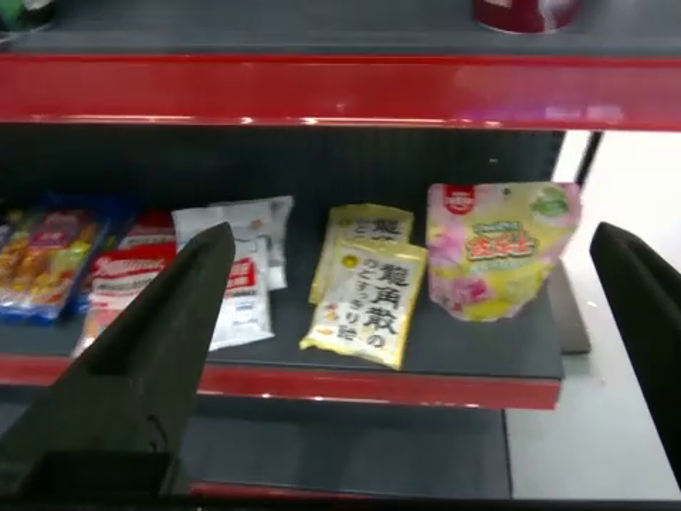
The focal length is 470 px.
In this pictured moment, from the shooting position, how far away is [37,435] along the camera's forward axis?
70 millimetres

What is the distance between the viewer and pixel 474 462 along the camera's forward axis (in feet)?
2.916

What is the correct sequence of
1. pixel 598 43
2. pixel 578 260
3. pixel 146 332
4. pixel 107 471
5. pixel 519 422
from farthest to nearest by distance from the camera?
pixel 578 260
pixel 519 422
pixel 598 43
pixel 146 332
pixel 107 471

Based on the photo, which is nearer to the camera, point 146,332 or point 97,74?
point 146,332

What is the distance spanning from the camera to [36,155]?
2.577 ft

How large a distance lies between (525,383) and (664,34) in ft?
1.418

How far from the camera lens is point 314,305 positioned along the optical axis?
664 millimetres

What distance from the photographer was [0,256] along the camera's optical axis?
0.747 metres

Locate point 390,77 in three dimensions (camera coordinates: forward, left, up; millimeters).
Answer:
(264, -29, 101)

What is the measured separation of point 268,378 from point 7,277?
0.421m

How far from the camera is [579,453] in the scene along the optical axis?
0.951m

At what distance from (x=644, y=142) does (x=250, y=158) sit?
1.443 m

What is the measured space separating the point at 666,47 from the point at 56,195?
34.26 inches

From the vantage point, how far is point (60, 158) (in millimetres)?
784

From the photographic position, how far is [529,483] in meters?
0.923

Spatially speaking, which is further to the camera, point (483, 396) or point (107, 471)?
point (483, 396)

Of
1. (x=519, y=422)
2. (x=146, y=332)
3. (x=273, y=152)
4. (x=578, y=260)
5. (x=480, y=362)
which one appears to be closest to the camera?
(x=146, y=332)

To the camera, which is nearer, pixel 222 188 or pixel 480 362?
pixel 480 362

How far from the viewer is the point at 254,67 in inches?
10.74

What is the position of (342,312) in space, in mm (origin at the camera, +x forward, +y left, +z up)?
(626, -5, -78)

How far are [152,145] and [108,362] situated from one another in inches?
28.61

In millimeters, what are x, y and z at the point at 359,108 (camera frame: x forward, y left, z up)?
(277, -12, 87)

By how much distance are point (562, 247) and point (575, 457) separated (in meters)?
0.636
